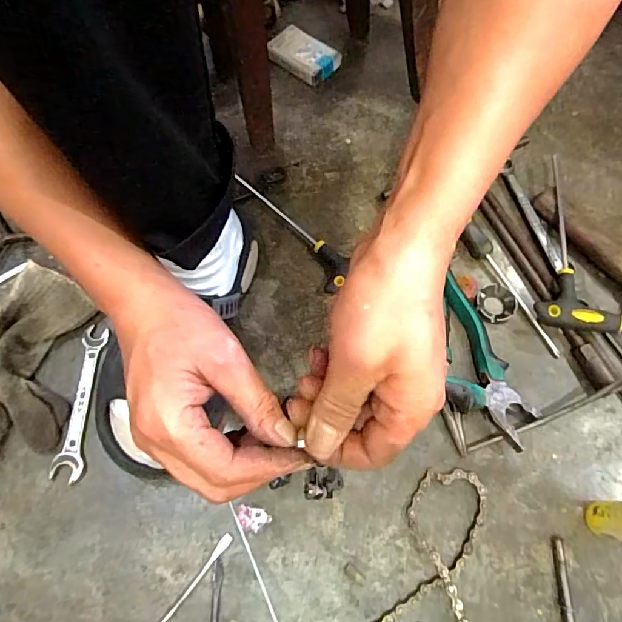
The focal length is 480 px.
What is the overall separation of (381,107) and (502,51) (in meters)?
0.386

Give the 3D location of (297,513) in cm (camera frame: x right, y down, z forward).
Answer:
(-1.1, 17.8, 43.0)

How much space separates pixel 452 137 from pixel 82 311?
0.399m

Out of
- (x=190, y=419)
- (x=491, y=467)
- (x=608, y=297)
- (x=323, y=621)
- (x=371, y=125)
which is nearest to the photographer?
(x=190, y=419)

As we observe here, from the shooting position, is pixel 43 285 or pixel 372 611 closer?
pixel 372 611

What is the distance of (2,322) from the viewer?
1.568ft

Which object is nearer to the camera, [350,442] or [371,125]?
[350,442]

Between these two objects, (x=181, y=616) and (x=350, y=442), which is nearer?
(x=350, y=442)

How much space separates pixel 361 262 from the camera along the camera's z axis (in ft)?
0.840

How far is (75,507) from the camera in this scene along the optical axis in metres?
0.439

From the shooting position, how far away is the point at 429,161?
0.830ft

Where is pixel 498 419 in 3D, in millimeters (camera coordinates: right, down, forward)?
(168, 97, 429)

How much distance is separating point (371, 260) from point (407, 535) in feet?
0.929

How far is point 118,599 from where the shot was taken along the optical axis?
412 mm

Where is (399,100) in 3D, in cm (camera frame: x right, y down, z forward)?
(11.5, -27.3, 61.0)

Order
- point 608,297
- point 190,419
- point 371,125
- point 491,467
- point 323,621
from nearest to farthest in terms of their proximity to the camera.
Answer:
point 190,419 < point 323,621 < point 491,467 < point 608,297 < point 371,125

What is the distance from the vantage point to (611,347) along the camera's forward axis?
0.470 meters

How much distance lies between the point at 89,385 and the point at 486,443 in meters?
0.383

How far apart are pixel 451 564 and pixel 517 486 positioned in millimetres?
90

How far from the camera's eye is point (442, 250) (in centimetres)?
25.1

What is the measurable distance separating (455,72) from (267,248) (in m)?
0.309

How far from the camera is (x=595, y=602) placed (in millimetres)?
397

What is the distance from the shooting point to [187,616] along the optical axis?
403mm
